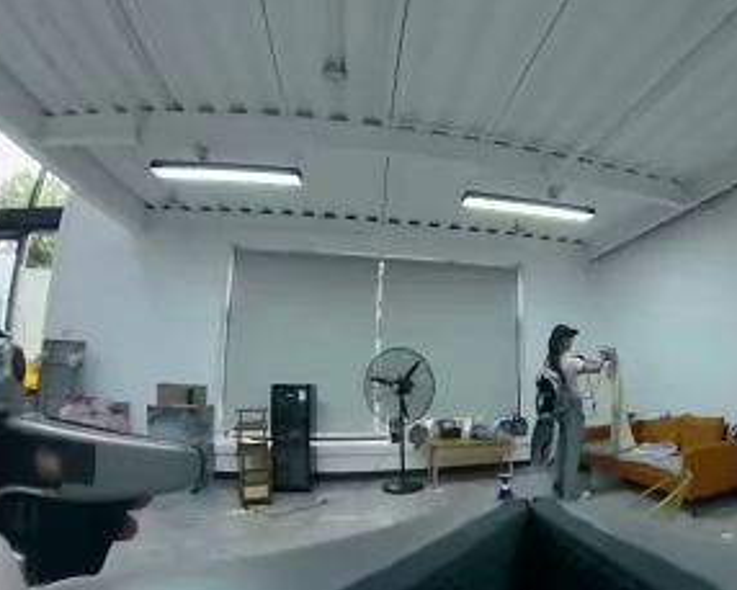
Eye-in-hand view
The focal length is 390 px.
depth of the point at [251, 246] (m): 4.7
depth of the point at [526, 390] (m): 4.3
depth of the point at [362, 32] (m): 1.9
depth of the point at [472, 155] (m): 2.7
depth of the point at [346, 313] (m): 4.6
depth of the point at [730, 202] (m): 2.2
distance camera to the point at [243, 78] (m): 2.4
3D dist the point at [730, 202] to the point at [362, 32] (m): 3.0
